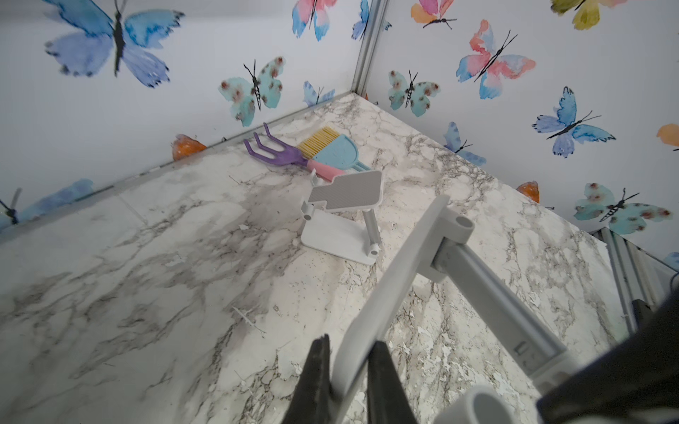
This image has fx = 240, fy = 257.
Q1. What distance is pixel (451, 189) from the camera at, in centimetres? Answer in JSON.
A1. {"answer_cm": 51.3}

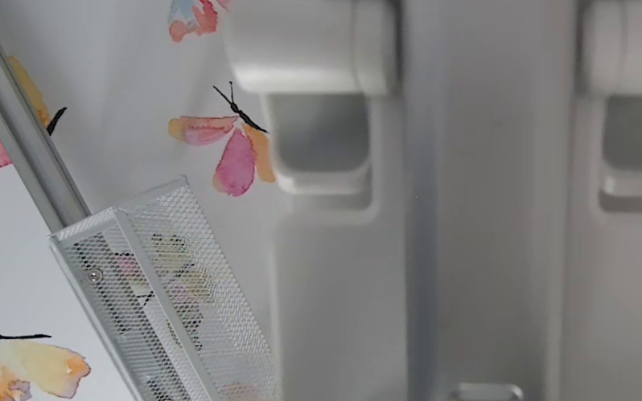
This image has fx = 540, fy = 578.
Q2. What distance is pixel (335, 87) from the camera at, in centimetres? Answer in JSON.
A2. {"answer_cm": 7.2}

